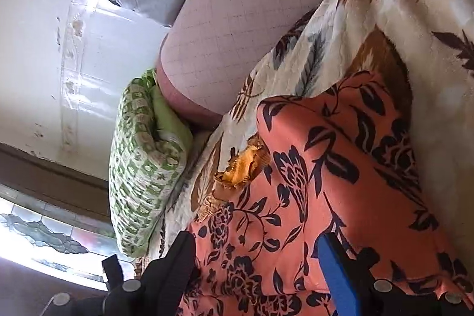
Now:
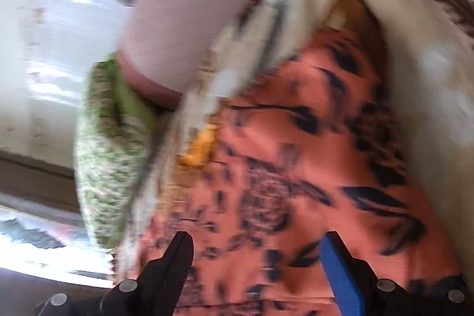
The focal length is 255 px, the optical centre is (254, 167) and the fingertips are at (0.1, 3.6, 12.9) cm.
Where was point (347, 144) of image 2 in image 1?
[371, 168]
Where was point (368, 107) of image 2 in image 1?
[389, 139]
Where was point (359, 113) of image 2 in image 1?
[381, 144]
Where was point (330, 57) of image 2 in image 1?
[359, 96]
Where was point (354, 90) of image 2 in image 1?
[377, 126]
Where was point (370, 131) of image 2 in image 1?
[390, 158]
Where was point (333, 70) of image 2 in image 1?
[361, 108]
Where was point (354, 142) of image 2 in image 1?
[377, 167]
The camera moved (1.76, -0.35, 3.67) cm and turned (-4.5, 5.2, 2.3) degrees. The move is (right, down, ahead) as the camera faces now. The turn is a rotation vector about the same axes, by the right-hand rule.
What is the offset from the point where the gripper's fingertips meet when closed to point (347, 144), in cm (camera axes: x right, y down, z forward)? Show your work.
Same point in image 1: (371, 168)
Lens distortion: small
Without the rotation = (371, 168) rotated by (4.5, -5.2, -2.3) degrees = (344, 144)
Shift in x = 344 − 347 = -3 px, too small to triangulate
Depth ≈ 13.1 cm
Right of the camera ≈ 5.0 cm
Down from the camera ≈ -1.2 cm
Offset = (right, down, depth) − fingertips = (5.0, -1.2, 13.1) − (0.1, 3.6, 12.9) = (4.9, -4.8, 0.2) cm
Between the fingers? no
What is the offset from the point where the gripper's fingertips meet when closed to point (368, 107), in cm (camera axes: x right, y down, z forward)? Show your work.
Same point in image 1: (389, 139)
Lens distortion: too large to triangulate
Depth ≈ 12.6 cm
Right of the camera ≈ 6.2 cm
Down from the camera ≈ -3.3 cm
Offset = (right, down, depth) − fingertips = (6.2, -3.3, 12.6) − (0.1, 3.6, 12.9) = (6.1, -6.9, -0.3) cm
Between the fingers? no
